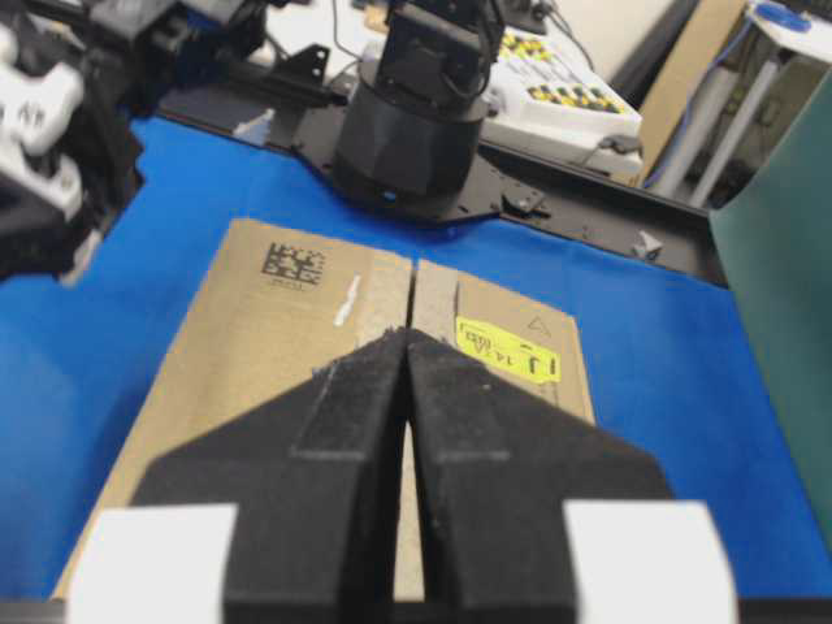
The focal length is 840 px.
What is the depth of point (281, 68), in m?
0.940
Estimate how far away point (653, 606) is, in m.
0.079
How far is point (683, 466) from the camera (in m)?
0.595
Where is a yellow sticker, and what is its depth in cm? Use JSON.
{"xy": [492, 345], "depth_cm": 44.6}
